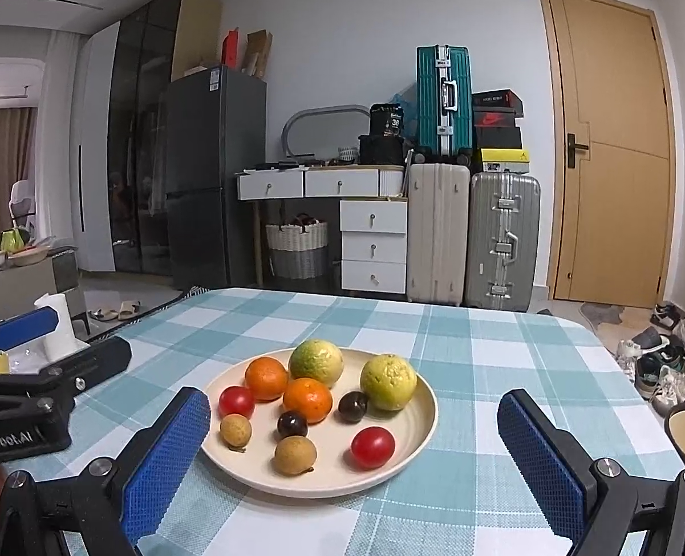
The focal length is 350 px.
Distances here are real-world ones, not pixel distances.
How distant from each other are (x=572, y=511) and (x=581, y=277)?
9.557 ft

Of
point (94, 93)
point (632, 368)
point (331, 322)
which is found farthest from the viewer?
point (94, 93)

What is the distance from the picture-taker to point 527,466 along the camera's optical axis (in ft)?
0.263

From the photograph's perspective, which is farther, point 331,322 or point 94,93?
point 94,93

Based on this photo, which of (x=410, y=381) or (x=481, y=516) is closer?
(x=481, y=516)

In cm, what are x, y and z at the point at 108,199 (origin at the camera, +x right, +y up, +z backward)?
(-230.5, 79.8, -283.9)

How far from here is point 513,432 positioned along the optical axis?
9.2 centimetres

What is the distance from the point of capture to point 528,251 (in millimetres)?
1755

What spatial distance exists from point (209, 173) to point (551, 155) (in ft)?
8.367

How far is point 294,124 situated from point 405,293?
5.559 ft

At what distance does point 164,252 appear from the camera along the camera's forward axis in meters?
2.758

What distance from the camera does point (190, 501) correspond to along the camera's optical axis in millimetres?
191

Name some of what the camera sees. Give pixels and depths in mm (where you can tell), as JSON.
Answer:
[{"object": "teal-and-white checked cloth", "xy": [478, 358], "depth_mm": 403}, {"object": "small red tomato", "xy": [235, 400], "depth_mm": 275}, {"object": "larger", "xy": [296, 455], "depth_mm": 219}, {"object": "shallow plate", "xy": [412, 449]}]

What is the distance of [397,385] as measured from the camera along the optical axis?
28.0 centimetres

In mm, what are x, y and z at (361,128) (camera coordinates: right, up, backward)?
(140, 1140, -2491)

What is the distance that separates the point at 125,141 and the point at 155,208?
84.6 centimetres

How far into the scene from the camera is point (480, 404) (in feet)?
1.012

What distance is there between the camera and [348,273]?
217.5 centimetres
